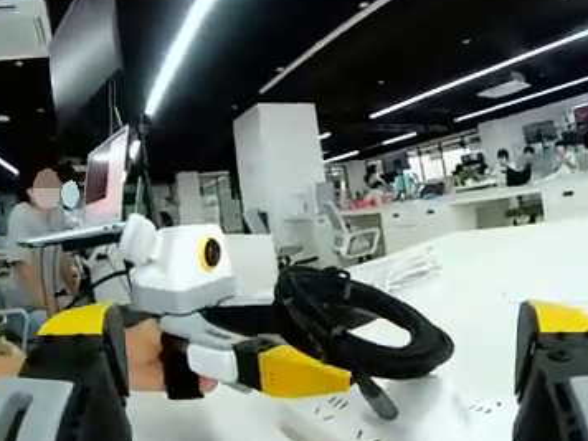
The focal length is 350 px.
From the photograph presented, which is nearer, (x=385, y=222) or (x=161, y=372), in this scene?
(x=161, y=372)

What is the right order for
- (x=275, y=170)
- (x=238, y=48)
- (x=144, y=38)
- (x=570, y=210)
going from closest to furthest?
1. (x=570, y=210)
2. (x=144, y=38)
3. (x=238, y=48)
4. (x=275, y=170)

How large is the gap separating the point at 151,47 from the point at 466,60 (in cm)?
404.8

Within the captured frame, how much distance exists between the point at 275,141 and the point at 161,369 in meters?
4.861

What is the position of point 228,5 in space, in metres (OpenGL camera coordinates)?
(-0.644, 1.941, -2.738)

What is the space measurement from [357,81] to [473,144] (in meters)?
2.141

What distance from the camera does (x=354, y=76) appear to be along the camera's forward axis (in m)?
4.480

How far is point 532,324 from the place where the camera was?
0.277ft

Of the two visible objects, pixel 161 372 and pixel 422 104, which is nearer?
pixel 161 372

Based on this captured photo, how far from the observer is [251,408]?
28.7 cm

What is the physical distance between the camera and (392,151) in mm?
5343

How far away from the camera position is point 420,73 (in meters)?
4.397

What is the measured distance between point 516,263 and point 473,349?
0.324 meters

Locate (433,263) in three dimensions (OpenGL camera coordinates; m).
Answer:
(0.261, -0.088, -0.625)

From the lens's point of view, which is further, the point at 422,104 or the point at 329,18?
the point at 422,104

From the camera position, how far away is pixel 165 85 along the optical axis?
406.3cm

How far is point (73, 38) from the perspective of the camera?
2.575 feet

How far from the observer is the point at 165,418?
0.886 feet

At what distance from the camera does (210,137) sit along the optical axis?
5.679 m

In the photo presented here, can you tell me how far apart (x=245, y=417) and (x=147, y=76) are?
4.398 meters

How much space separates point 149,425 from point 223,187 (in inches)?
219.93

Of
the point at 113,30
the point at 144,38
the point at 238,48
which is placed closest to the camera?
the point at 113,30

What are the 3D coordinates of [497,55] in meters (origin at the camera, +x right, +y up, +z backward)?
(2.794, 2.168, -3.782)
